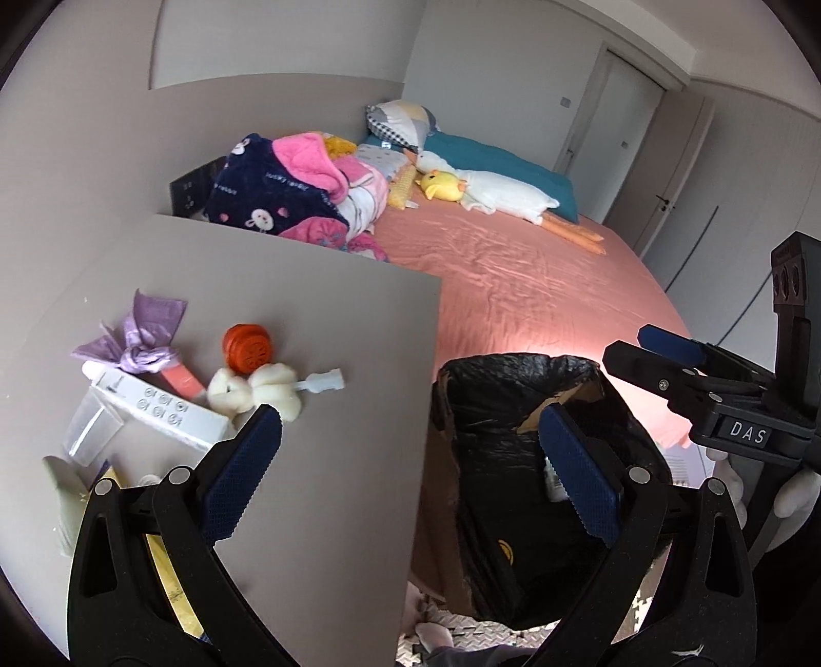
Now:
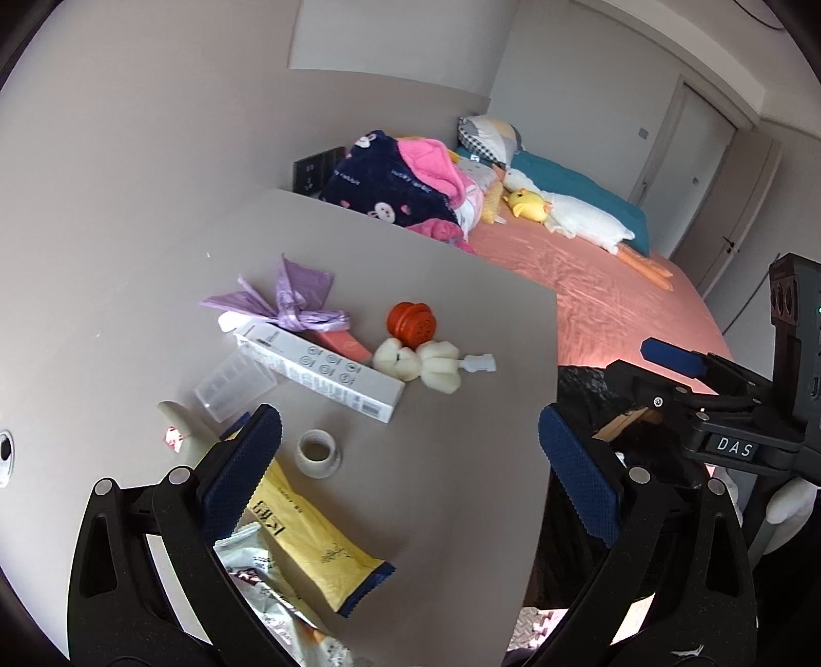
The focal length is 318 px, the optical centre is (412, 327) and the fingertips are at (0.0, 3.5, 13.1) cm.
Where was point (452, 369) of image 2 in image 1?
[283, 395]
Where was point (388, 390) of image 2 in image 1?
[212, 428]
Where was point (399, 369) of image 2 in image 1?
[228, 402]
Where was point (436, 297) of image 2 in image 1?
[294, 309]
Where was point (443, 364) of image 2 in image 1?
[271, 391]
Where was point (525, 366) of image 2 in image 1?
[385, 375]
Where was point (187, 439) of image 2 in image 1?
[56, 490]
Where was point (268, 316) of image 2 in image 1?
[116, 361]
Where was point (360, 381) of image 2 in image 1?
[187, 421]
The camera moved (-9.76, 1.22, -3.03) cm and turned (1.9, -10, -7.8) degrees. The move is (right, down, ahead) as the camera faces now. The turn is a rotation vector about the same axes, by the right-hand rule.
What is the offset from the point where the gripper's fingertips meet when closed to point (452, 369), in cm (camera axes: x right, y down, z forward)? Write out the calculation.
Same point in image 1: (283, 395)
Lens distortion: too large to triangulate
Depth ≈ 26.8 cm
Right of the camera = (x - centre x) × depth / focal length = (452 - 412) × 26.8 / 318 = 3.4 cm
Down from the camera = (y - centre y) × depth / focal length = (369 - 327) × 26.8 / 318 = 3.5 cm
From the fingertips = (right, down, depth) - fingertips = (3.4, 3.5, 26.8) - (0.0, 3.5, 13.1) = (3.4, 0.0, 13.7) cm
Between the fingers? no
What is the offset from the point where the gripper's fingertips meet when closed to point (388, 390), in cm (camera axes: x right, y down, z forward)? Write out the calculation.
Same point in image 1: (212, 428)
Lens distortion: too large to triangulate
Depth ≈ 23.1 cm
Right of the camera = (x - centre x) × depth / focal length = (388 - 412) × 23.1 / 318 = -1.7 cm
Down from the camera = (y - centre y) × depth / focal length = (390 - 327) × 23.1 / 318 = 4.6 cm
From the fingertips = (right, down, depth) - fingertips = (-1.7, 4.6, 23.1) - (0.0, 3.5, 13.1) = (-1.7, 1.1, 10.0) cm
Between the fingers? no
